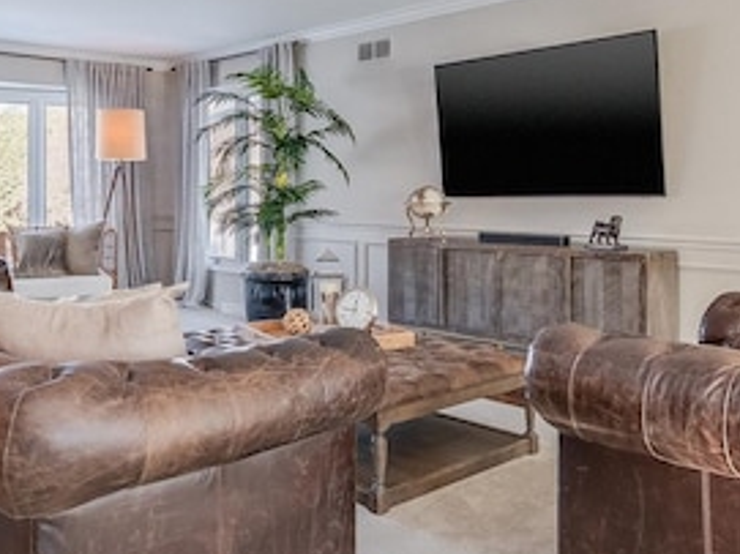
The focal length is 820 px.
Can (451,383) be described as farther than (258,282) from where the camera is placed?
No

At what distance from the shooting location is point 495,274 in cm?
484

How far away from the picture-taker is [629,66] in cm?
441

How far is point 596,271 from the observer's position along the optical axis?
14.5 feet

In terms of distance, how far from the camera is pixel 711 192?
4.36 m

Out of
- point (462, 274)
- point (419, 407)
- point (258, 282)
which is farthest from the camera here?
point (258, 282)

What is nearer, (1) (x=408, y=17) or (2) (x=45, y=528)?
(2) (x=45, y=528)

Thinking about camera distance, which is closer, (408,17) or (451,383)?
(451,383)

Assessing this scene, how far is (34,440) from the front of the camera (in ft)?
4.98

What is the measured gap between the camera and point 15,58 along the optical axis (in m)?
6.75

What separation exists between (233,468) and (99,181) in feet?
19.2

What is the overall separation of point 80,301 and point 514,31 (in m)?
3.72

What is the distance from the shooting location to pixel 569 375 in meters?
1.97

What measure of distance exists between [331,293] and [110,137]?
3.56 metres

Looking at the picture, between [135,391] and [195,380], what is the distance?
5.6 inches

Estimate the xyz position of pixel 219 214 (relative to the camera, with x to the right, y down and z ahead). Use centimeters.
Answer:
(-135, -58, 730)

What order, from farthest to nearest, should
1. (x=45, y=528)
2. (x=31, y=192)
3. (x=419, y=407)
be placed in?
(x=31, y=192) > (x=419, y=407) > (x=45, y=528)

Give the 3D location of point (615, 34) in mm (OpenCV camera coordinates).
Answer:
(1392, -1393, 4602)

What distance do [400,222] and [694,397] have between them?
4.19m

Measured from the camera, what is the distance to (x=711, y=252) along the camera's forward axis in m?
4.38

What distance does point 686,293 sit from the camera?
451 cm

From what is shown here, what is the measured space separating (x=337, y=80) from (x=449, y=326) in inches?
87.9

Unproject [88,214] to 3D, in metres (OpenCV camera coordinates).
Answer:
(-2.51, -0.58, 7.22)
